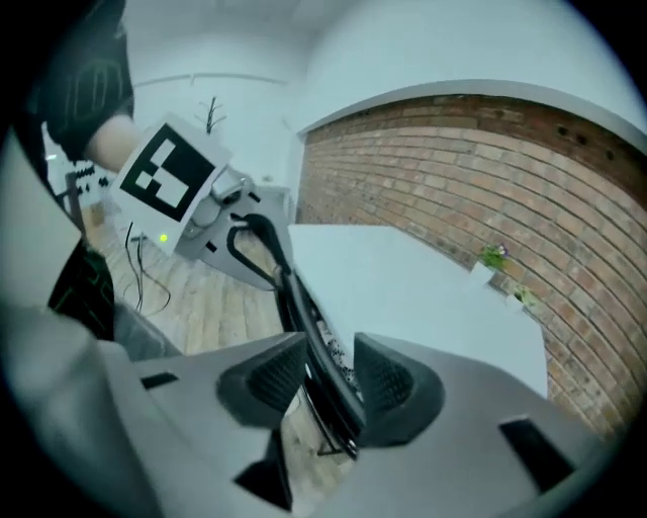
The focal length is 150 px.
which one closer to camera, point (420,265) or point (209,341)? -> Point (420,265)
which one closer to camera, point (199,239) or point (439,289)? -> Point (199,239)
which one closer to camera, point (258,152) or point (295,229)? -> Point (295,229)
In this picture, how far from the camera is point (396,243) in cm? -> Approximately 57.8 centimetres
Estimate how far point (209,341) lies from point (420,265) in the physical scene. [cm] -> Approximately 119.2 centimetres
